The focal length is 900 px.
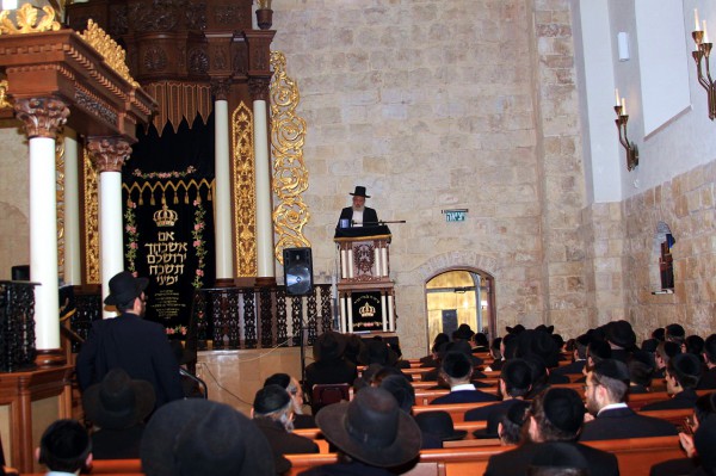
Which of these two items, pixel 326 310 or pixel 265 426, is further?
pixel 326 310

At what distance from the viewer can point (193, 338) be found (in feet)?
41.1

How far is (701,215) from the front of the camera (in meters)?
10.7

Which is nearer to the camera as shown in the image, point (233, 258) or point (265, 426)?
point (265, 426)

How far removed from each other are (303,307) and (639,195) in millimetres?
5640

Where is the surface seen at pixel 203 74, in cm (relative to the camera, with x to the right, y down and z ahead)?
(-257, -272, 1497)

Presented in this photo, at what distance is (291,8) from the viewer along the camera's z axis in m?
15.7

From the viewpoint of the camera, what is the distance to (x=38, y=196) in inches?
304

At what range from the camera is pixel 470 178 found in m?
15.6

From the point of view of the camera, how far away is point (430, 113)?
1564 centimetres

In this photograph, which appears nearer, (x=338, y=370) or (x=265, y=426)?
(x=265, y=426)

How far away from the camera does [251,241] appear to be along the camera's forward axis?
585 inches

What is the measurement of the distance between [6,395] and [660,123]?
31.1ft

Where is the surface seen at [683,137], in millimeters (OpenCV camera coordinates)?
(4139, -1276, 11469)

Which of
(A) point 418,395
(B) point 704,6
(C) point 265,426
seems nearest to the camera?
(C) point 265,426

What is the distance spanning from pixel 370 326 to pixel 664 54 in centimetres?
572

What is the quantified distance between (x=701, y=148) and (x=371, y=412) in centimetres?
904

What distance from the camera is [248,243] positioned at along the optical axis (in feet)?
48.7

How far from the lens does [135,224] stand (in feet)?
48.4

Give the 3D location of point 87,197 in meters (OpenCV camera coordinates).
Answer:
(-4.46, -0.67, 14.88)

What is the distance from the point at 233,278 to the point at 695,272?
7.13m

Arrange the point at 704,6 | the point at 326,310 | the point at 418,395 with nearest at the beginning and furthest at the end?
the point at 418,395
the point at 704,6
the point at 326,310

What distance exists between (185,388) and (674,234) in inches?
263
